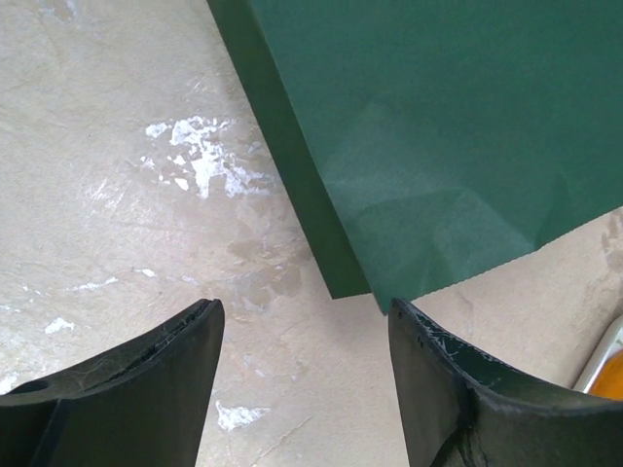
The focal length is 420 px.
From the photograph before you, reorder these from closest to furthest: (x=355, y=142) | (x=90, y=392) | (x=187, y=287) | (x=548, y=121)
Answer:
(x=90, y=392) → (x=355, y=142) → (x=548, y=121) → (x=187, y=287)

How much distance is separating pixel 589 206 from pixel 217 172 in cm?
19.6

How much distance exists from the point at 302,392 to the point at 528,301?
169 mm

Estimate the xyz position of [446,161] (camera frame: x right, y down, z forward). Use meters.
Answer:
(0.061, -0.032, 0.188)

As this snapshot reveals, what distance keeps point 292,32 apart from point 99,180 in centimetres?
13.1

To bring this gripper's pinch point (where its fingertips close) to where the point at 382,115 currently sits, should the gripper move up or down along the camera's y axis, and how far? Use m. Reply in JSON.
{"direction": "up", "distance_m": 0.077}

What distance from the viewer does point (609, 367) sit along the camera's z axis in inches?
11.31

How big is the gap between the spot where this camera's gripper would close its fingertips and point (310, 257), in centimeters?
10.6

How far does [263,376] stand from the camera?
0.245 meters

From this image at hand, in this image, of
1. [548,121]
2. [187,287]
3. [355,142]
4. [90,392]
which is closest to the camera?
[90,392]

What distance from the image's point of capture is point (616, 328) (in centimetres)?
29.0

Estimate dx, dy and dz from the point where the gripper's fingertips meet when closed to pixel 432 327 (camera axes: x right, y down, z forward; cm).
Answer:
(3.5, 0.0, -3.5)

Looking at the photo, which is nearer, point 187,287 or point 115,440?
point 115,440

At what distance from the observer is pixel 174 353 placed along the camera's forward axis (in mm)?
99

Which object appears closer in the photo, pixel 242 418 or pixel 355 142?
pixel 355 142

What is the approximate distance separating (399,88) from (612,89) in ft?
0.398

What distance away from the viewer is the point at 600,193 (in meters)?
0.203

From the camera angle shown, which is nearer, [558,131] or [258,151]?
[558,131]

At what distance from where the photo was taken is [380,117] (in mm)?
183

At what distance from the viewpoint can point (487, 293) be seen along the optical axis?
28.1cm

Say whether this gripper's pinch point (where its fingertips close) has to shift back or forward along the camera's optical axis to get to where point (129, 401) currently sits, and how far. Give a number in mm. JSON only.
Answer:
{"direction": "back", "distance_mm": 71}

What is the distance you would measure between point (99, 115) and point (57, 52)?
3.8cm

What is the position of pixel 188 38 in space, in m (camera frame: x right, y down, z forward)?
(-0.070, -0.111, 0.242)

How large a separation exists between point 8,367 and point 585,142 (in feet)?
1.034

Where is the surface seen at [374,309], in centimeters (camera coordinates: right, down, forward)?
(4.0, 4.8, 26.2)

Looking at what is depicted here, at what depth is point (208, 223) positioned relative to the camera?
9.49 inches

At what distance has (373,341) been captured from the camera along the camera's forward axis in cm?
26.1
